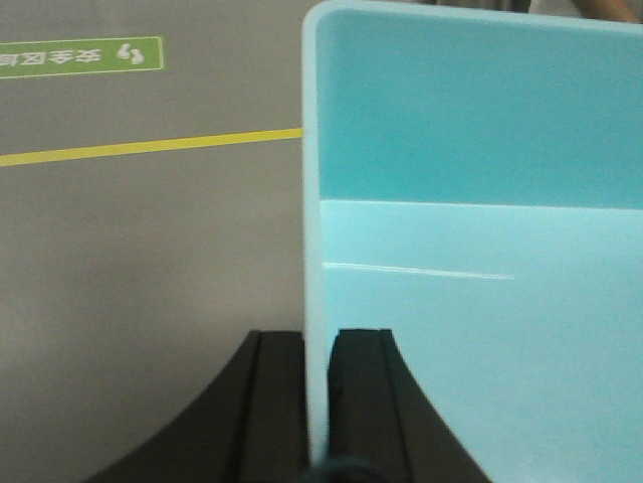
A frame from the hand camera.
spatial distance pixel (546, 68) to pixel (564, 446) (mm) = 138
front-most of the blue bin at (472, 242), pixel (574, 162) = pixel (574, 162)
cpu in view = NO.
